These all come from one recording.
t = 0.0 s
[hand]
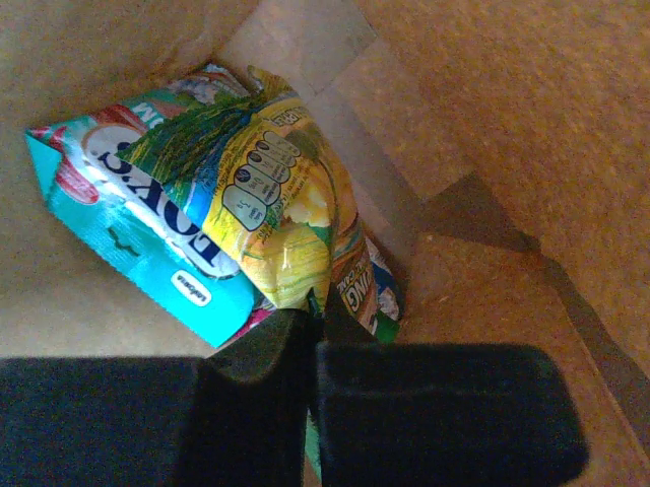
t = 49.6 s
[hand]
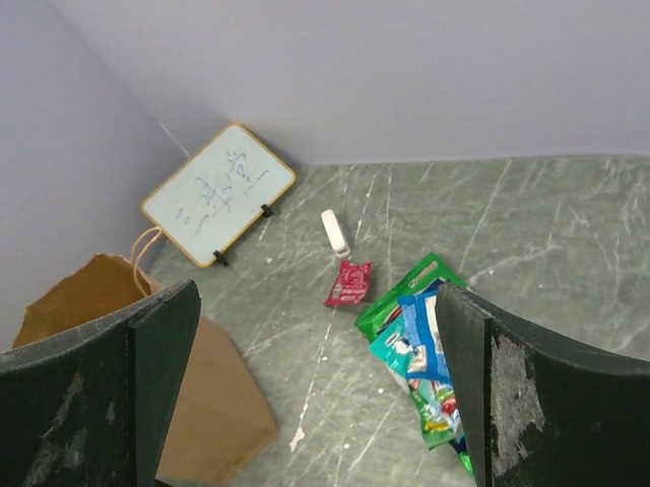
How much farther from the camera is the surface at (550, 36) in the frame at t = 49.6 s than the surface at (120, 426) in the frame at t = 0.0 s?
0.537 m.
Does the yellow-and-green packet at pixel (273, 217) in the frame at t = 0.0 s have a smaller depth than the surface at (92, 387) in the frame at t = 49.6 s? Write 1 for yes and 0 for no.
0
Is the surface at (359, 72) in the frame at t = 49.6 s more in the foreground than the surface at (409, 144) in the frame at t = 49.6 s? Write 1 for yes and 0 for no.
1
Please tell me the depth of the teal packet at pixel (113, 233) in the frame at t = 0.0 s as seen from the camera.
0.199 m.
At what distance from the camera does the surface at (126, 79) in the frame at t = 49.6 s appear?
0.911 m.
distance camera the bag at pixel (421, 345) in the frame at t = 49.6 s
0.505 m.
